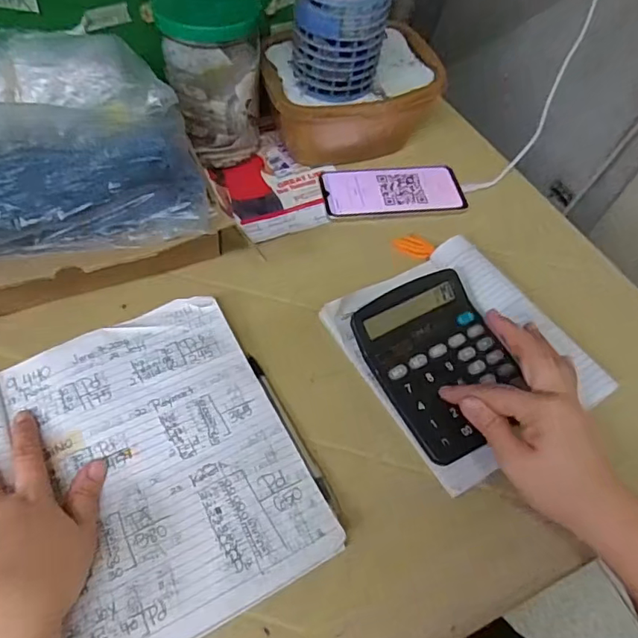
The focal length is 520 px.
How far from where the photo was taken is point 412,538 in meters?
0.383

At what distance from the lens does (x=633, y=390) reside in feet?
1.638

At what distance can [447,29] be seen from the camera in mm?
1221

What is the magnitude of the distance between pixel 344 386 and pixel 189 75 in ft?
1.126

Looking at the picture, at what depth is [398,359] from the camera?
437 millimetres

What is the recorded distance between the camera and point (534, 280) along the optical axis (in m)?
0.567

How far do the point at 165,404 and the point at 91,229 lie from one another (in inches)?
5.91

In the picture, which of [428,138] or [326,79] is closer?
[326,79]

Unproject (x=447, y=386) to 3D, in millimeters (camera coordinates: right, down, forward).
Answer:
(104, 55, 422)

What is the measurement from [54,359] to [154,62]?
1.088 ft

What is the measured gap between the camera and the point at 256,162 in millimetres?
602

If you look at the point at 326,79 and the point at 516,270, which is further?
the point at 516,270

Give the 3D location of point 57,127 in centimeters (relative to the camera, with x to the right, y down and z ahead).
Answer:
(-19.6, -14.3, 38.1)

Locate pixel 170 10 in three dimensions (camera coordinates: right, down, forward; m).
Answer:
(-0.151, -0.312, 0.518)

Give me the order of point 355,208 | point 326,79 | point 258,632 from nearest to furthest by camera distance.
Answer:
point 258,632, point 326,79, point 355,208

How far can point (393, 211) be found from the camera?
57.3cm

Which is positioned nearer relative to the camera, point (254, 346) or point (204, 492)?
point (204, 492)

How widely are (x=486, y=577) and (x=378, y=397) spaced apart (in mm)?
154

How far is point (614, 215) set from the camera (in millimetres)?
1084

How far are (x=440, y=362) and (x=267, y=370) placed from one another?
5.86 inches

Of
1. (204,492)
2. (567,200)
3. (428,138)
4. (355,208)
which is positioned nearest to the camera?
(204,492)

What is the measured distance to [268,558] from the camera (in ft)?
1.152

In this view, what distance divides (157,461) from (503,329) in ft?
0.947
